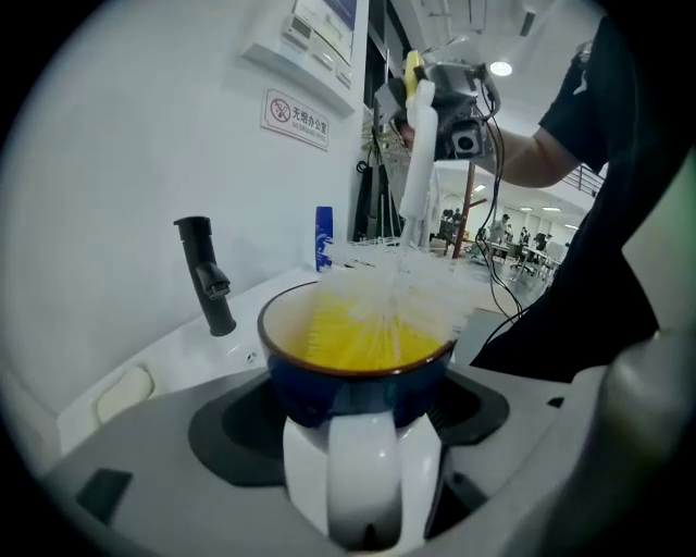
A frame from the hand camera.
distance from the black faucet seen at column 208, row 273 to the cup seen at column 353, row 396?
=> Looks like 7.5 inches.
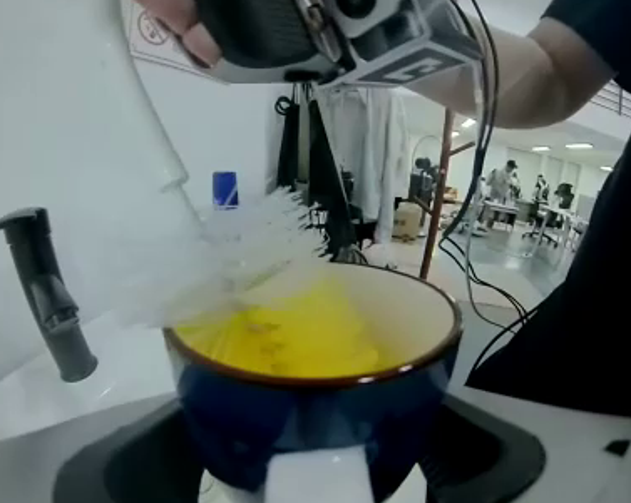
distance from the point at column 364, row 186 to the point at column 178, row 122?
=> Looks like 36.8 inches.
